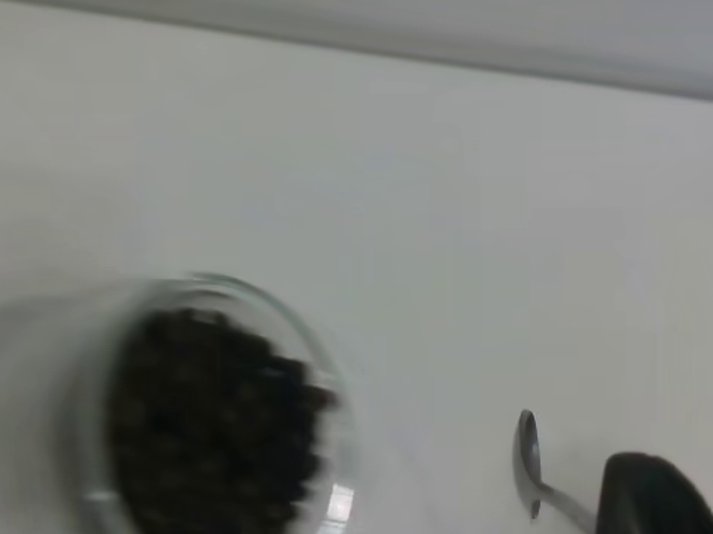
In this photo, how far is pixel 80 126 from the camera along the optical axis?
1.084ft

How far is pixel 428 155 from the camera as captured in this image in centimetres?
47.8

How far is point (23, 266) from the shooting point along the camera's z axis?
0.986 feet

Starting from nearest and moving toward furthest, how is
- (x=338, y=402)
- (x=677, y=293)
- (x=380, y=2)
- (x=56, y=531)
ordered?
(x=56, y=531), (x=338, y=402), (x=380, y=2), (x=677, y=293)

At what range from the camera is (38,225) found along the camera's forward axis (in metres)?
0.308

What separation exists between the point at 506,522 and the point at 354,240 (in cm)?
15.8

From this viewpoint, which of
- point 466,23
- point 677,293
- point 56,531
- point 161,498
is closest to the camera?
point 161,498

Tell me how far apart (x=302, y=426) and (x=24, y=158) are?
0.438 feet

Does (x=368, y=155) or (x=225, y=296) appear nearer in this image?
(x=225, y=296)

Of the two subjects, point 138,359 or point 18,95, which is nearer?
point 138,359

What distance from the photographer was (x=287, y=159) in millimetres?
403

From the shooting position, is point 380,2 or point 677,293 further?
point 677,293

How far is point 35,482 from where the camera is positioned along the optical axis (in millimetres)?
284

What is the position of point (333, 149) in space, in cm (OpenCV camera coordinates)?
(-1.0, -5.4, 42.6)

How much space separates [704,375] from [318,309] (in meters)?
0.366

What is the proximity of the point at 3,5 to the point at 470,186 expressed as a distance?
259 millimetres

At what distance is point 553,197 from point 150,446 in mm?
382

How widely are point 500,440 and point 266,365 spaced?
0.229 m

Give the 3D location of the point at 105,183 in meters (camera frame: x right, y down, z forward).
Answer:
(-0.090, -0.030, 0.332)

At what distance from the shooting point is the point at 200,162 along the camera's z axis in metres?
0.366

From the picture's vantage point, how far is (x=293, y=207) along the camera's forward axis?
397 millimetres

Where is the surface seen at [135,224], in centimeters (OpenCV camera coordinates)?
(-8.0, -1.6, 33.6)

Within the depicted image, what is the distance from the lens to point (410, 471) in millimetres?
407
